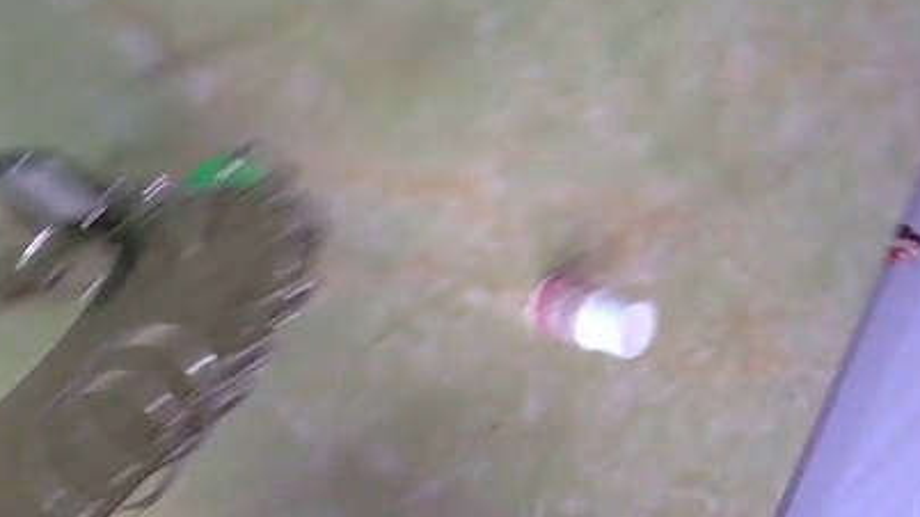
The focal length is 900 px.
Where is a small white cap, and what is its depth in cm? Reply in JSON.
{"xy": [614, 328], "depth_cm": 38.1}
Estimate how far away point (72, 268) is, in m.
0.270
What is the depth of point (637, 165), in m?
0.440
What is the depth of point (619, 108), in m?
0.418
